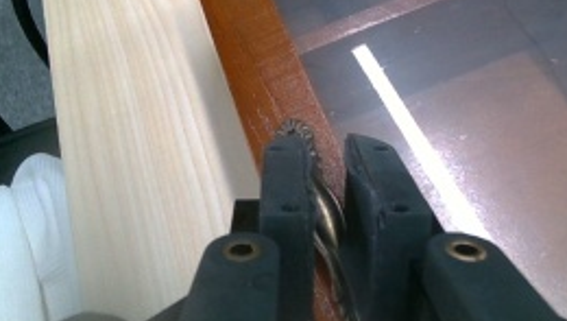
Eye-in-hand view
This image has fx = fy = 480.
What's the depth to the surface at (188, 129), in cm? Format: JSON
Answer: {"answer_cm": 20.8}
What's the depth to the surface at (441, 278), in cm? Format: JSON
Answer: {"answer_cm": 6.8}
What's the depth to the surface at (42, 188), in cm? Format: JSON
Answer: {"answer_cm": 30.1}
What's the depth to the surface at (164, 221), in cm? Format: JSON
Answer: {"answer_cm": 19.1}
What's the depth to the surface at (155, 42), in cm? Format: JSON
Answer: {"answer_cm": 23.4}
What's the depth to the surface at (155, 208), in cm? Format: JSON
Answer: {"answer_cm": 19.4}
